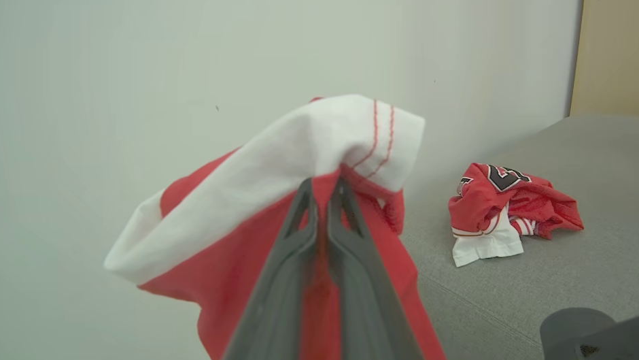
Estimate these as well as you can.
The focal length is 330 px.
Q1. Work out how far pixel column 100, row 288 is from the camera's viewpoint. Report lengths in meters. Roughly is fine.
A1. Close to 0.50 meters.

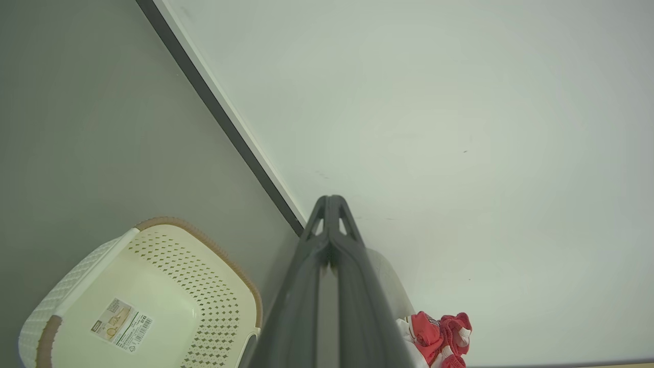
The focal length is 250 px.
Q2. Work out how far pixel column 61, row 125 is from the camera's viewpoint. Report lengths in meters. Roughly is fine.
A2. Close to 0.38 meters.

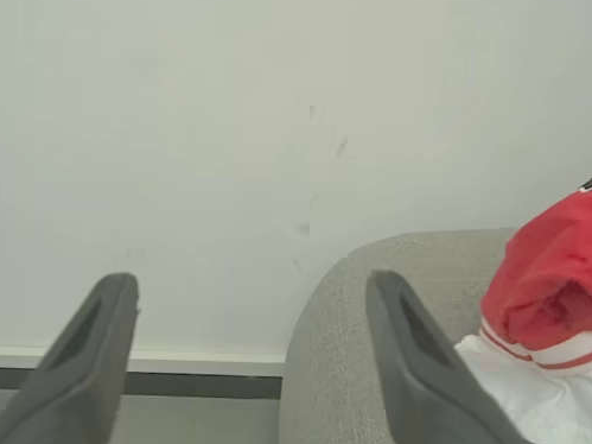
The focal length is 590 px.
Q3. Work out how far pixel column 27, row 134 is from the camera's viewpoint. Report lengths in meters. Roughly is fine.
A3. Close to 0.56 meters.

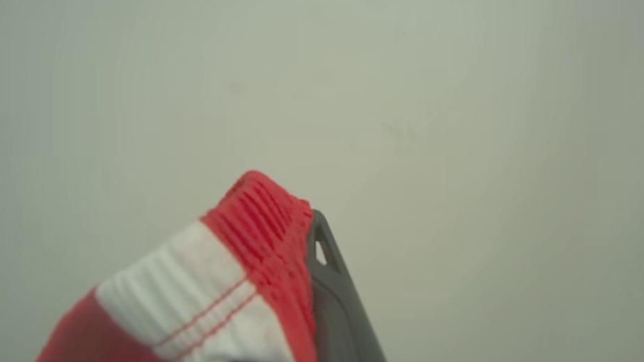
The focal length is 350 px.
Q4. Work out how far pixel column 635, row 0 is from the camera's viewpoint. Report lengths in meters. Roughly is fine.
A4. Close to 0.47 meters.

